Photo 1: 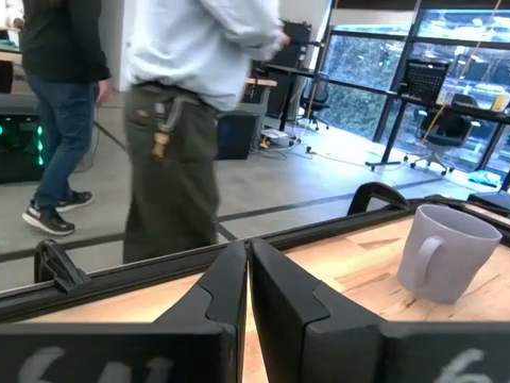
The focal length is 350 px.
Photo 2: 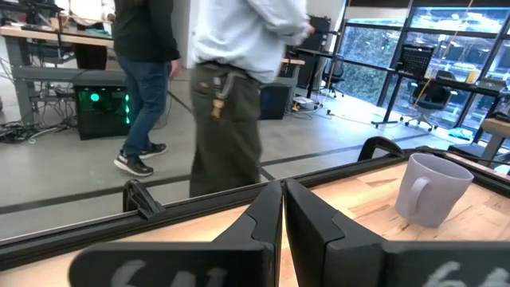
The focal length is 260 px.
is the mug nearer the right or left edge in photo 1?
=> right
